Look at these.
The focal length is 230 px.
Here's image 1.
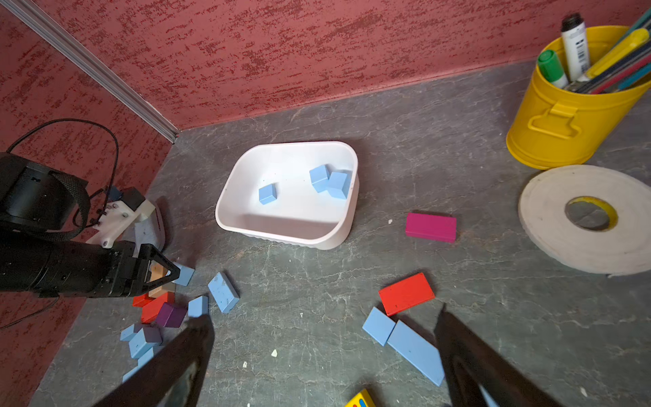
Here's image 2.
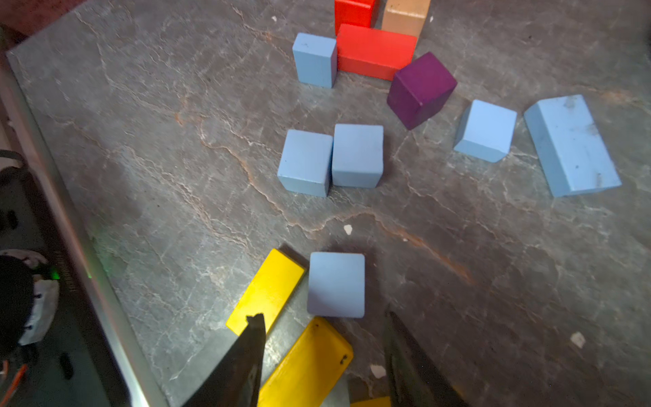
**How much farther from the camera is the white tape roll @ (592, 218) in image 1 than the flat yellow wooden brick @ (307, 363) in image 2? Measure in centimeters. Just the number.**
13.5

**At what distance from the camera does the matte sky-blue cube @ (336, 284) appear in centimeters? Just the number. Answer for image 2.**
12.0

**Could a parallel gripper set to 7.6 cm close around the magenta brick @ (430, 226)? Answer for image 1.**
yes

